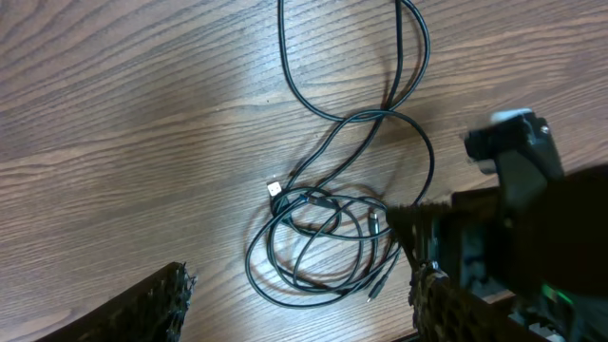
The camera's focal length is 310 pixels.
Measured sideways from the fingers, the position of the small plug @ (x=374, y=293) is 9.1 cm to the right.
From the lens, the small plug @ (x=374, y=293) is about 39.9 cm away.
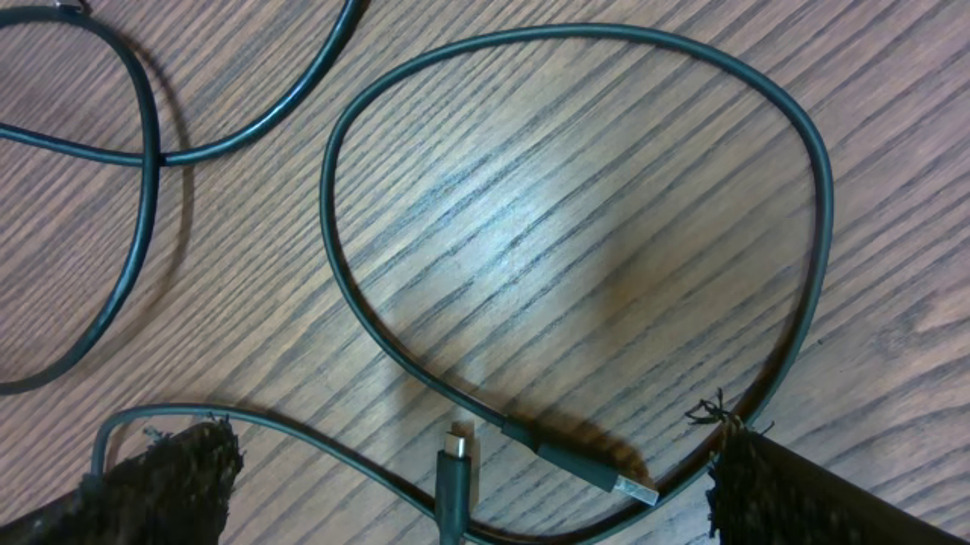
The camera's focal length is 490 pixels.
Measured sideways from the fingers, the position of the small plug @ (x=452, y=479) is 0.9 cm to the left.
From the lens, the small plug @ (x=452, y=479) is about 15.3 cm away.
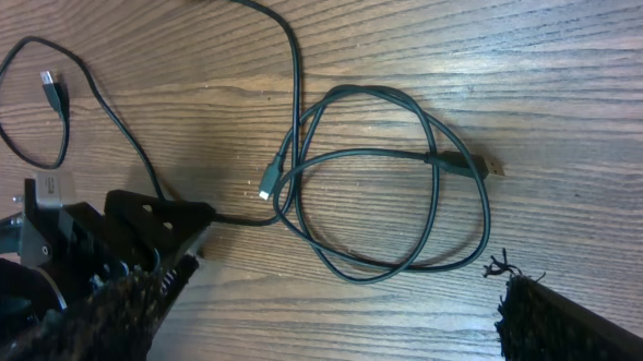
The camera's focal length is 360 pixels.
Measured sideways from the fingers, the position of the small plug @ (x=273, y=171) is 4.8 cm to the left.
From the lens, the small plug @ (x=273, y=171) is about 27.4 cm away.
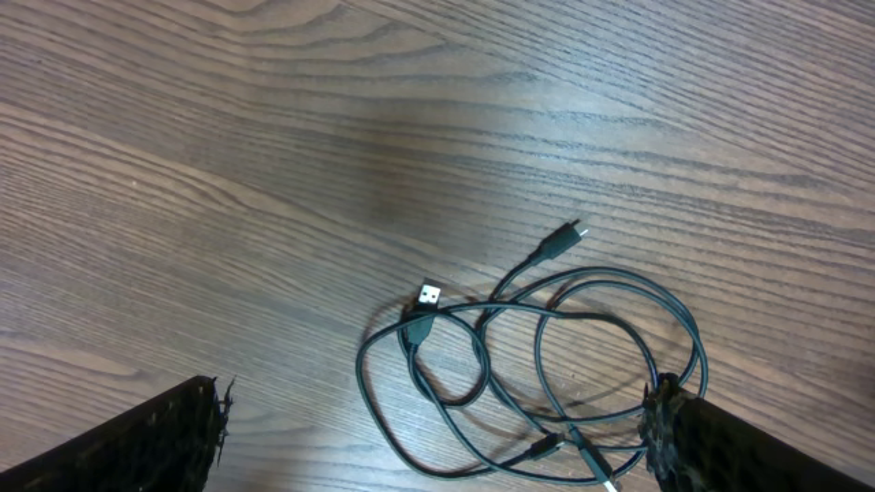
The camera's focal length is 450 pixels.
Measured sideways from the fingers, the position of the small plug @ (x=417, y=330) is 1.4 cm to the left.
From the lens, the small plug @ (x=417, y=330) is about 29.7 cm away.
